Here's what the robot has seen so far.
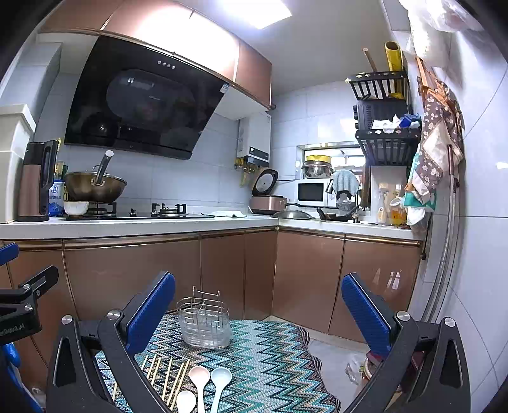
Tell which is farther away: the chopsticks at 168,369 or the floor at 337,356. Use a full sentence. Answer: From the camera's viewpoint, the farther of the chopsticks at 168,369 and the floor at 337,356 is the floor.
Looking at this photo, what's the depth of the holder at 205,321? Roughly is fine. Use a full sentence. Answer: The estimated depth of the holder at 205,321 from the camera is 460mm.
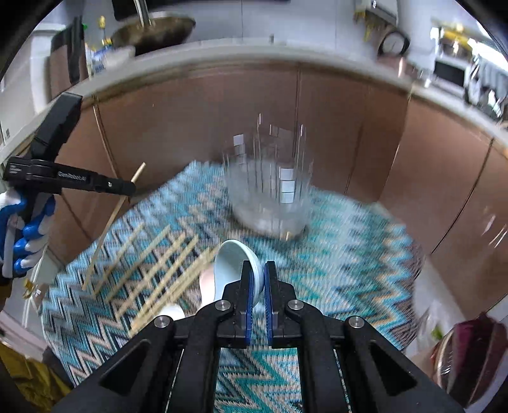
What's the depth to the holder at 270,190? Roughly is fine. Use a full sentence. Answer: The holder at 270,190 is at a depth of 276mm.
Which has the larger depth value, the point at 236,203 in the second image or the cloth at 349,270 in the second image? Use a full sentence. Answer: Measured from the camera, the farther of the point at 236,203 in the second image and the cloth at 349,270 in the second image is the point at 236,203 in the second image.
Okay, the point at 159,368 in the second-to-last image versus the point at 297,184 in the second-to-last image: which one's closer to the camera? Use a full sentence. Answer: The nearer to the camera, of the point at 159,368 in the second-to-last image and the point at 297,184 in the second-to-last image, is the point at 159,368 in the second-to-last image.
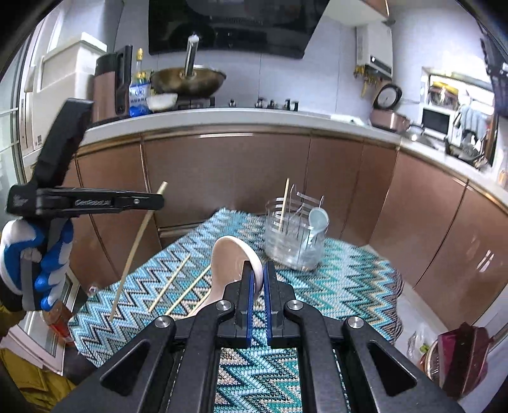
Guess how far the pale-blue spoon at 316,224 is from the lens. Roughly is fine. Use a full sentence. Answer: The distance between the camera and the pale-blue spoon at 316,224 comes out to 410mm.
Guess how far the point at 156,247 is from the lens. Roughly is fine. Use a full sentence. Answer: As far as I can tell, the point at 156,247 is 664mm from the camera.
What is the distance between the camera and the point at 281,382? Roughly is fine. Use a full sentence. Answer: The distance from the camera to the point at 281,382 is 221mm.
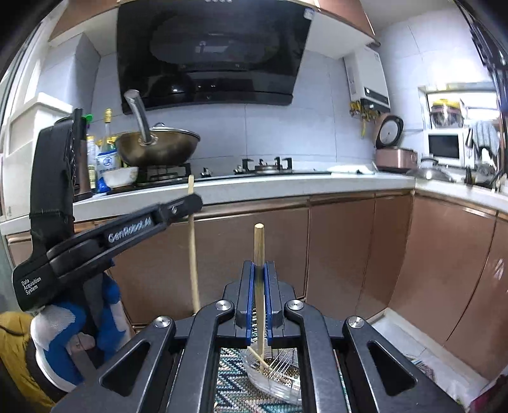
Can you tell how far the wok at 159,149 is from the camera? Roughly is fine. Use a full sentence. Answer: From the viewpoint of this photo, the wok at 159,149 is 519mm away.
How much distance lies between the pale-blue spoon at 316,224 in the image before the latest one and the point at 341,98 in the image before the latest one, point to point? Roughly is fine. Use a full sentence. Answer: A string stretched from the pale-blue spoon at 316,224 in the image before the latest one to the point at 341,98 in the image before the latest one would measure 1253mm.
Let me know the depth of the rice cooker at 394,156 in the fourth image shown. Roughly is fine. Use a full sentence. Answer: The camera is separated from the rice cooker at 394,156 in the fourth image shown by 997mm.
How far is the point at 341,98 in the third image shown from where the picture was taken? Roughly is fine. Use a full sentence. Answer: The distance between the lens and the point at 341,98 in the third image shown is 1158mm.
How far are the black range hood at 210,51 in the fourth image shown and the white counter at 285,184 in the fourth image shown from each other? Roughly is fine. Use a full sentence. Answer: The black range hood at 210,51 in the fourth image shown and the white counter at 285,184 in the fourth image shown are 659mm apart.
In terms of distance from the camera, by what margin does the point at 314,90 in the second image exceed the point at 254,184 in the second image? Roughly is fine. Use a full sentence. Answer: The difference in camera distance, the point at 314,90 in the second image minus the point at 254,184 in the second image, is 201mm.
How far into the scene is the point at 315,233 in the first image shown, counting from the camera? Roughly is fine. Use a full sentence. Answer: In camera coordinates, the point at 315,233 in the first image shown has a depth of 1116mm.
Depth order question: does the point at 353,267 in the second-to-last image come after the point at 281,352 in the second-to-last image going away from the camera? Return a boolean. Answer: true
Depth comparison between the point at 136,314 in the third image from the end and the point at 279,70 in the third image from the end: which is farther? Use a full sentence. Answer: Out of the point at 136,314 in the third image from the end and the point at 279,70 in the third image from the end, the one further from the camera is the point at 279,70 in the third image from the end.
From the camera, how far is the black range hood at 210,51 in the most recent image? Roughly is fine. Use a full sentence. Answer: The range from the camera to the black range hood at 210,51 in the most recent image is 570mm.
